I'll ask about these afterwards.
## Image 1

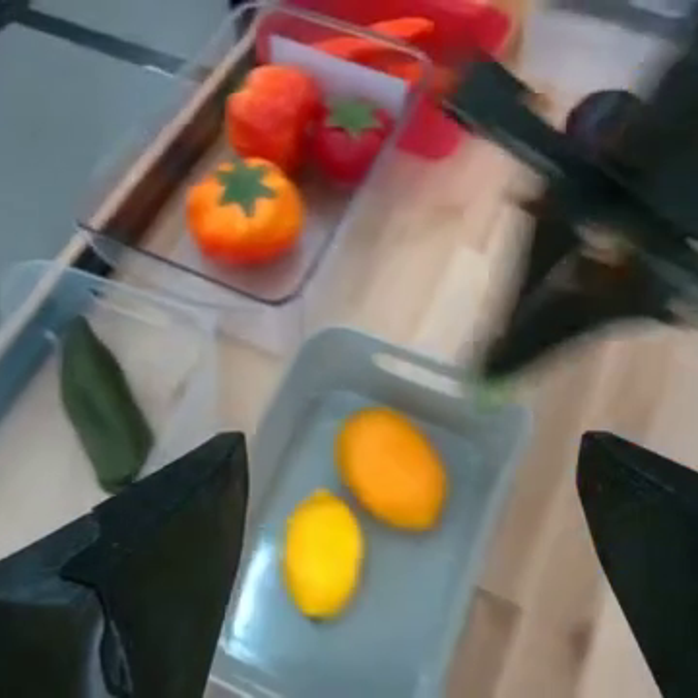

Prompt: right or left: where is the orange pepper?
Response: left

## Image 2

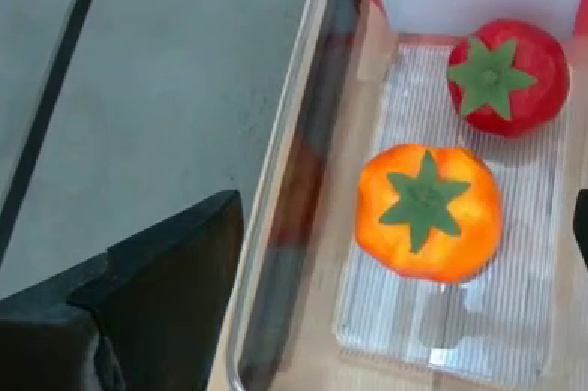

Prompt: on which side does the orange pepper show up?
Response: right

